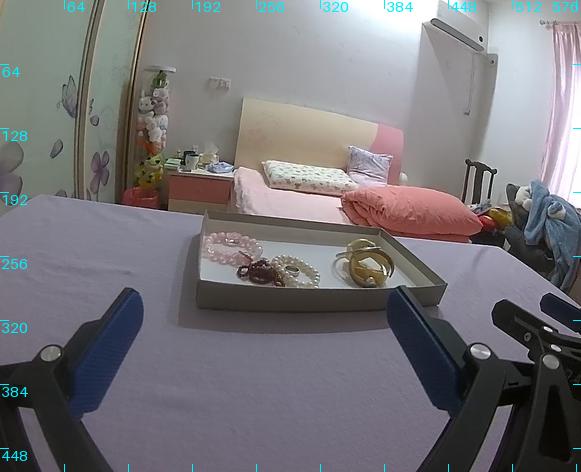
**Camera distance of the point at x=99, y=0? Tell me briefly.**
Maybe 0.89 metres.

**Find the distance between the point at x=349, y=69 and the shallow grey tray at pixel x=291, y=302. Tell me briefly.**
Around 2.45 metres.

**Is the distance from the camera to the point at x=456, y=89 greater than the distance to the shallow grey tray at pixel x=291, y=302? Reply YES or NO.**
YES

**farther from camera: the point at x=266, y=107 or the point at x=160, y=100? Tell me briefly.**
That's the point at x=266, y=107.

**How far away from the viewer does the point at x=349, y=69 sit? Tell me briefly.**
Roughly 2.20 metres from the viewpoint.

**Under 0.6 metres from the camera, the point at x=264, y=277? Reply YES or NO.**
YES

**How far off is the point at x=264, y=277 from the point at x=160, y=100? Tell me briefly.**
Close to 1.95 metres.

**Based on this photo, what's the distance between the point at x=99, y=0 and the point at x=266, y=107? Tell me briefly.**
1.49 metres or so.

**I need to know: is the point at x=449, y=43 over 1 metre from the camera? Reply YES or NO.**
YES

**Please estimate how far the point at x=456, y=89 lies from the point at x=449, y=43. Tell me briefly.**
Looks like 0.50 metres.

